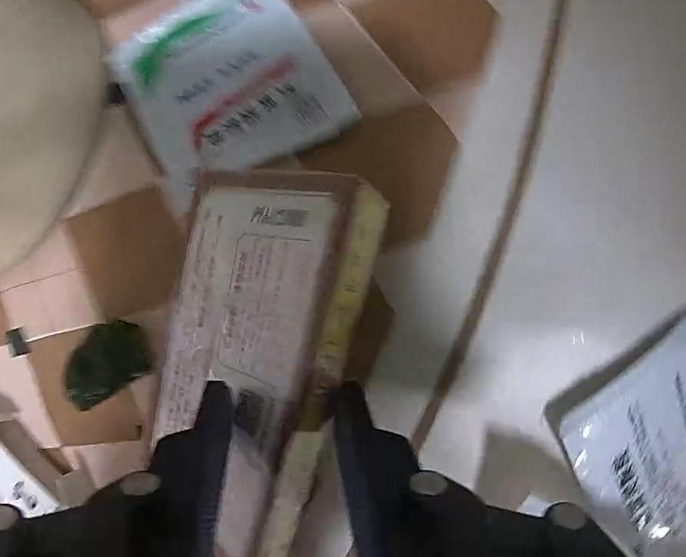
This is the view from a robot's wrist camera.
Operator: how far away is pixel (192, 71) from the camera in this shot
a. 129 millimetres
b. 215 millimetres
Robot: b
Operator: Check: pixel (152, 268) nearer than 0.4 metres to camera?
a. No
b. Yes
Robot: b
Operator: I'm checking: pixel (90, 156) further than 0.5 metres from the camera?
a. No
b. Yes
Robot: a
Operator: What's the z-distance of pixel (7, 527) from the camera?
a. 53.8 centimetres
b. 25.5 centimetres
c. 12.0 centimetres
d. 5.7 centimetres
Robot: d
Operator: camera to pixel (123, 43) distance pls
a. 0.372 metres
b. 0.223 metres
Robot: b
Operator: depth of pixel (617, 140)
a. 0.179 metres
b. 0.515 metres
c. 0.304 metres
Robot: a
